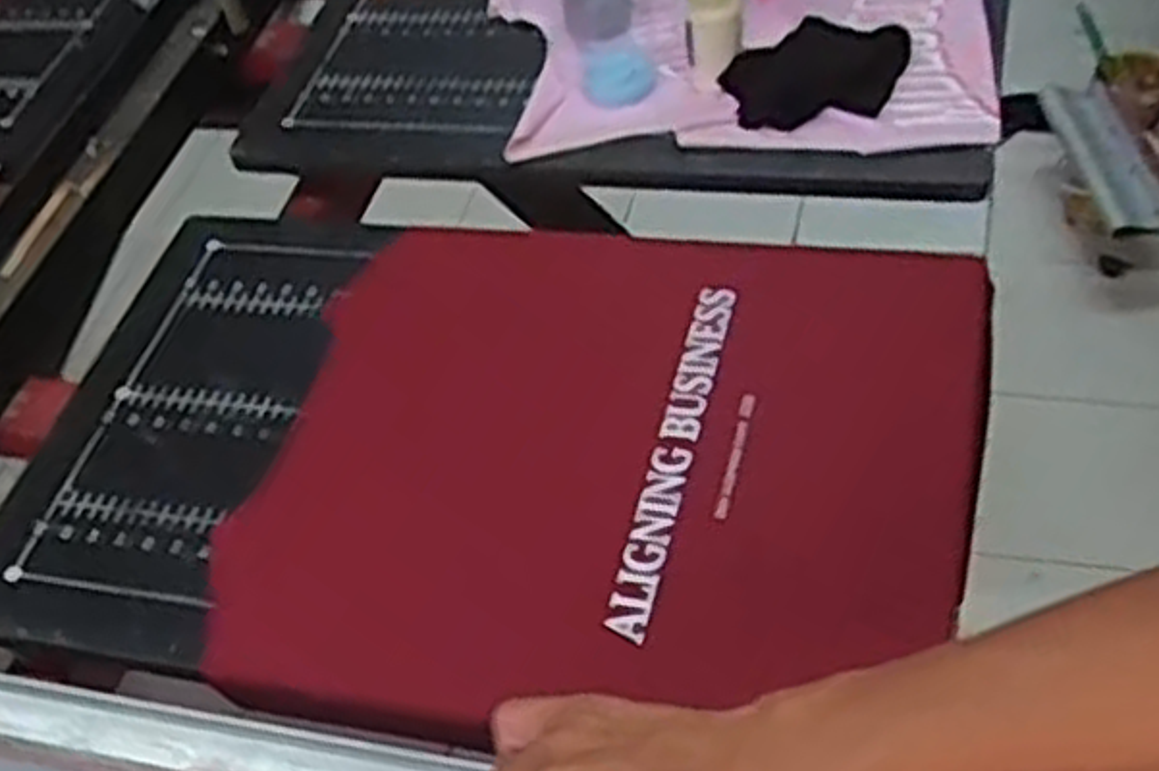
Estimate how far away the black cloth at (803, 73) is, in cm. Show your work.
Edge pixels: (719, 83), (911, 54)
Physical size ≈ 15.3 cm
Size in pixels = √((911 − 719)² + (83 − 54)²) = 194 px
Focal length ≈ 1270 px
Depth = focal length × physical size ÷ size in pixels = 1270 × 15.3 ÷ 194 = 100.2 cm
